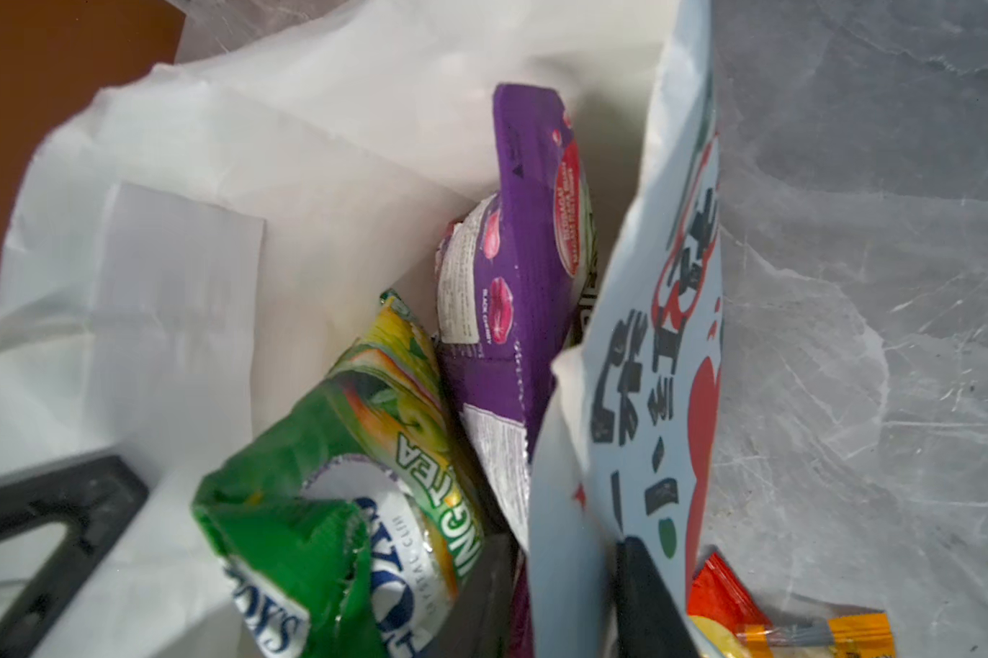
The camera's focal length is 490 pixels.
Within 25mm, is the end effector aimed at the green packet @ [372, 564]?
No
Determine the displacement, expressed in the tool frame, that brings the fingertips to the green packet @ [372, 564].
Left 47mm / down 29mm / forward 21mm
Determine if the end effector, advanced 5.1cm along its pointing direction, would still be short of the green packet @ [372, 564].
No
